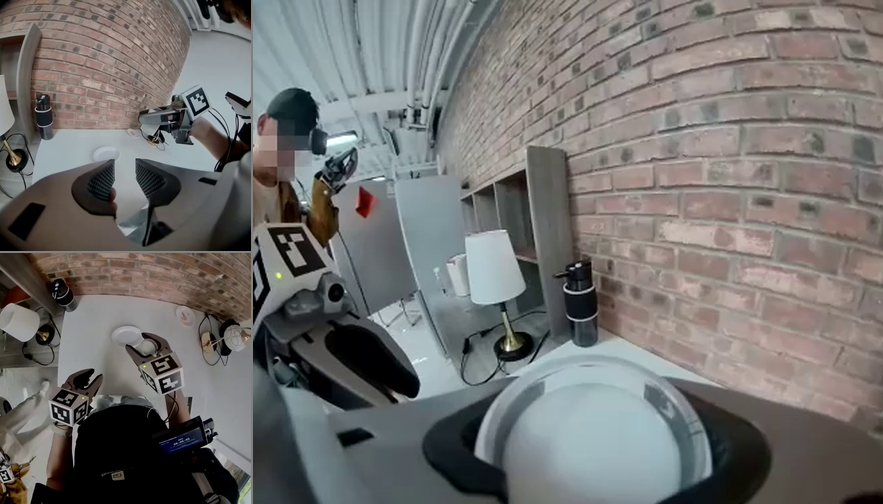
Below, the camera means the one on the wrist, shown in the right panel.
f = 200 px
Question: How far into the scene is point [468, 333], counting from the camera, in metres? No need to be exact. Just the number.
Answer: 0.74

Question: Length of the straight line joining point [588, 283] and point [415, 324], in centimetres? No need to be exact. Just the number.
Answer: 280

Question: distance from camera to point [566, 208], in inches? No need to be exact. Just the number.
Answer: 25

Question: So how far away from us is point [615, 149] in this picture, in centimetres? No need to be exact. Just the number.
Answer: 47

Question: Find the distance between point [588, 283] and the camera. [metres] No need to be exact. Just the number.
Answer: 0.53

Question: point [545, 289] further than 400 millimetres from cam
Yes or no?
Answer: Yes

